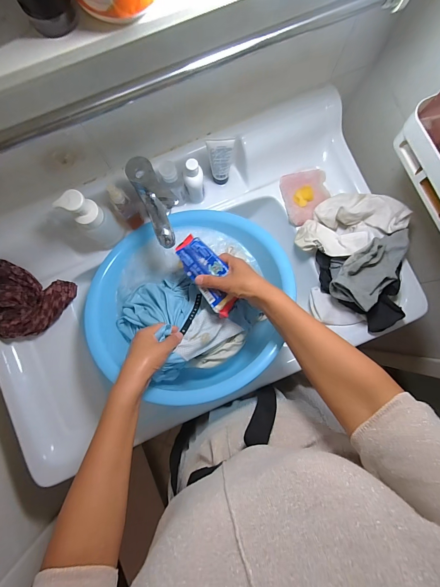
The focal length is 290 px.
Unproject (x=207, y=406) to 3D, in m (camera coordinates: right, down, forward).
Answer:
(-0.023, 0.213, 0.549)

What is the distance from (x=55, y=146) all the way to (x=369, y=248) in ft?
1.788

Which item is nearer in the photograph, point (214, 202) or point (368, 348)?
point (214, 202)

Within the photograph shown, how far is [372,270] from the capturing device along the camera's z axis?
0.531 m

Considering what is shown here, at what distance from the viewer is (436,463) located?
0.753ft

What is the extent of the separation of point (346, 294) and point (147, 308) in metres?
0.374

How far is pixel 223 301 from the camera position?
494 millimetres

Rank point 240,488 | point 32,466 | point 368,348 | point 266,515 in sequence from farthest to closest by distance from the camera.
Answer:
point 368,348, point 32,466, point 240,488, point 266,515

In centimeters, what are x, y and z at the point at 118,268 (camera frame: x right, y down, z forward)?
(-20.4, -5.0, 58.3)

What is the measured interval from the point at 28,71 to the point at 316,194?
1.696 ft

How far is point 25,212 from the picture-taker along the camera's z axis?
1.750 feet

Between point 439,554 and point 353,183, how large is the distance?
597 mm

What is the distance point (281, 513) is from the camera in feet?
0.681

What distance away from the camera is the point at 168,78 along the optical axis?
311 millimetres

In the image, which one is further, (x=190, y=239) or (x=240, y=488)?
(x=190, y=239)

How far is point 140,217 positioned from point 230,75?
299 mm

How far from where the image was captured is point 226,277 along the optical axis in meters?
0.473

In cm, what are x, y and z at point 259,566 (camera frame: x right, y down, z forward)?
(2.5, 17.3, 18.4)

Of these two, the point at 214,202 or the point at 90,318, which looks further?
the point at 214,202

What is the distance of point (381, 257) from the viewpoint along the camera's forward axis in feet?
1.725

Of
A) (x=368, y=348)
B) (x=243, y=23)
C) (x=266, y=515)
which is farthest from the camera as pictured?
(x=368, y=348)

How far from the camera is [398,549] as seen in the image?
0.172 meters

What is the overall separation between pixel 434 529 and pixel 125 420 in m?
0.312
